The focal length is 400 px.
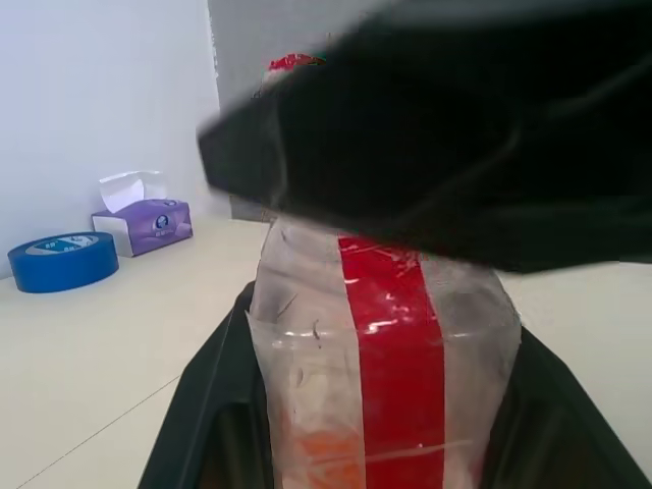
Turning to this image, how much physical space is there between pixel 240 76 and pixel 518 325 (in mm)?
825

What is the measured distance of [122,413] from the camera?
0.277 m

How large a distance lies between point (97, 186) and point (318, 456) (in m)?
0.697

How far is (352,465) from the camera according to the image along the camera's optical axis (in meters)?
0.061

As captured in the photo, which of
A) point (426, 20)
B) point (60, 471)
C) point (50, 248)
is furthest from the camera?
point (50, 248)

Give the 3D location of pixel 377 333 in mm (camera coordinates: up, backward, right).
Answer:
(-12, -55, 7)

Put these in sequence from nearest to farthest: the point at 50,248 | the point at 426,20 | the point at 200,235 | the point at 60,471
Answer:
1. the point at 426,20
2. the point at 60,471
3. the point at 50,248
4. the point at 200,235

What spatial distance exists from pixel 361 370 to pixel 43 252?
589 mm

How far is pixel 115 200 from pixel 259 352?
652 millimetres

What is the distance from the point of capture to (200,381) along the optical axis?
0.063m

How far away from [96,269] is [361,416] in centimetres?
54.7

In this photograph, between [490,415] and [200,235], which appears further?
[200,235]

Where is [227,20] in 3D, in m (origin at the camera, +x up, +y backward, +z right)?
(0.431, -0.762, -0.192)

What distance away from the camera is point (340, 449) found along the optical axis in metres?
0.061

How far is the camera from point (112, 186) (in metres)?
0.620

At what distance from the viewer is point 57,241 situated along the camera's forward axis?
1.808 ft

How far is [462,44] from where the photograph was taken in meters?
0.046

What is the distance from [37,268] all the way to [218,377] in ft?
1.757

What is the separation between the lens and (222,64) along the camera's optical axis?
796mm

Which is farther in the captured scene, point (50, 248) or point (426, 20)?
point (50, 248)

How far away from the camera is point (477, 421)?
60 mm

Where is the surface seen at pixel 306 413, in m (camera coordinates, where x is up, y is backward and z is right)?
(-0.025, -0.060, -0.003)
